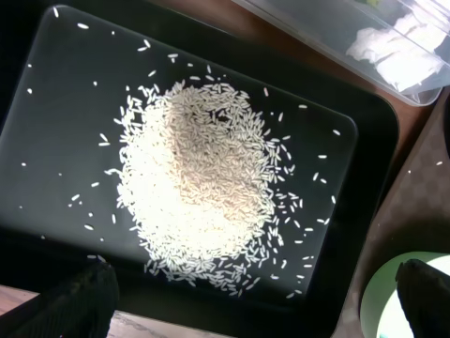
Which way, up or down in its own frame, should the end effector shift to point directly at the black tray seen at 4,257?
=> Move down.
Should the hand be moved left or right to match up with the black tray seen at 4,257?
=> Pretty sure it's left.
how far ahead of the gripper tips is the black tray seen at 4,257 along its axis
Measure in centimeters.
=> 8.2 centimeters in the pointing direction.
